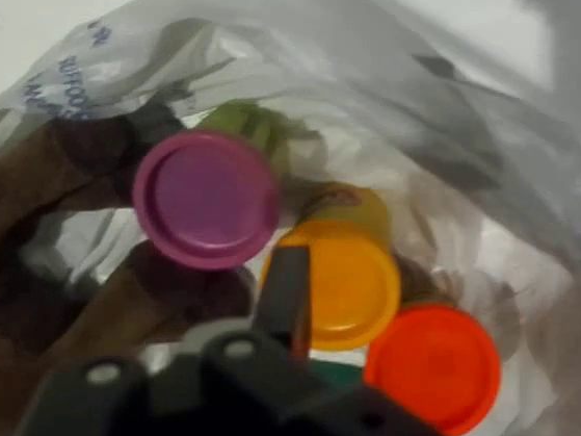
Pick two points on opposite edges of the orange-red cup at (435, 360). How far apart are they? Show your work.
True span ≈ 4.8 cm
Opposite edges: (386, 328), (495, 400)
Span in the image = √((495 − 386)² + (400 − 328)²) = 131 px
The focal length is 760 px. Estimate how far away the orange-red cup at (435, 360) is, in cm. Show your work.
Depth = focal length × true span / span in the image = 760 × 4.8 / 131 = 27.8 cm
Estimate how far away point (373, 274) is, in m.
0.27
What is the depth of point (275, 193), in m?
0.26
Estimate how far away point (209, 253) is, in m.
0.27
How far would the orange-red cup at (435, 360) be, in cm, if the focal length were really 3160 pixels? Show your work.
Depth = focal length × true span / span in the image = 3160 × 4.8 / 131 = 115.8 cm
